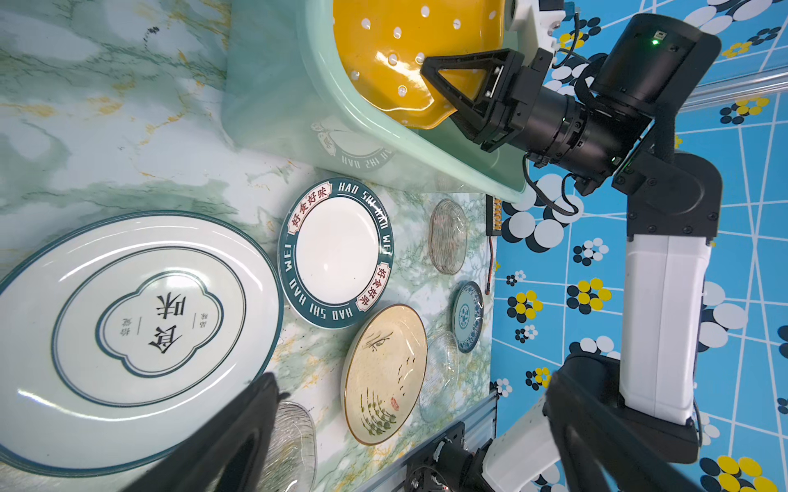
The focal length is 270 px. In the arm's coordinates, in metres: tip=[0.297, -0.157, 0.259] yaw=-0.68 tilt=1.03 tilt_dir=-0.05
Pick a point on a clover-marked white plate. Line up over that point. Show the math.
Clover-marked white plate: at (140, 310)
Where the gripper would land: (183, 303)
Error right in the image ≈ -0.026 m
Error up in the image ≈ -0.001 m
Image right, in the arm's axes = (cos(yaw), sin(yaw)) = (cos(-0.68), sin(-0.68)) = (0.778, -0.629)
Image up, in the arm's axes = (-sin(yaw), cos(yaw)) = (0.629, 0.778)
Move = error right × image right + error up × image up = -0.026 × (0.778, -0.629) + (-0.001) × (0.629, 0.778) = (-0.021, 0.016) m
New position = tip + move = (0.297, -0.157) + (-0.021, 0.016) = (0.276, -0.141) m
Distance to move = √((-0.021)² + 0.016²) = 0.026 m
Lined up already (within 0.02 m)? 0.026 ≥ 0.02, so no
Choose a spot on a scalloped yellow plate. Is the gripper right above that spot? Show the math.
Scalloped yellow plate: at (387, 35)
Where the gripper would land: (183, 303)
Error right in the image ≈ 0.107 m
Error up in the image ≈ 0.228 m
Image right, in the arm's axes = (cos(yaw), sin(yaw)) = (cos(-0.68), sin(-0.68)) = (0.778, -0.629)
Image up, in the arm's axes = (-sin(yaw), cos(yaw)) = (0.629, 0.778)
Move = error right × image right + error up × image up = 0.107 × (0.778, -0.629) + 0.228 × (0.629, 0.778) = (0.227, 0.110) m
New position = tip + move = (0.297, -0.157) + (0.227, 0.110) = (0.524, -0.047) m
Distance to move = √(0.227² + 0.110²) = 0.252 m
Lined up (within 0.02 m)? 0.252 ≥ 0.02, so no
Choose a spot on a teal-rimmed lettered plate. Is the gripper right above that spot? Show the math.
Teal-rimmed lettered plate: at (337, 236)
Where the gripper would land: (183, 303)
Error right in the image ≈ 0.160 m
Error up in the image ≈ 0.057 m
Image right, in the arm's axes = (cos(yaw), sin(yaw)) = (cos(-0.68), sin(-0.68)) = (0.778, -0.629)
Image up, in the arm's axes = (-sin(yaw), cos(yaw)) = (0.629, 0.778)
Move = error right × image right + error up × image up = 0.160 × (0.778, -0.629) + 0.057 × (0.629, 0.778) = (0.160, -0.056) m
New position = tip + move = (0.297, -0.157) + (0.160, -0.056) = (0.457, -0.213) m
Distance to move = √(0.160² + (-0.056)²) = 0.170 m
Lined up (within 0.02 m)? 0.170 ≥ 0.02, so no
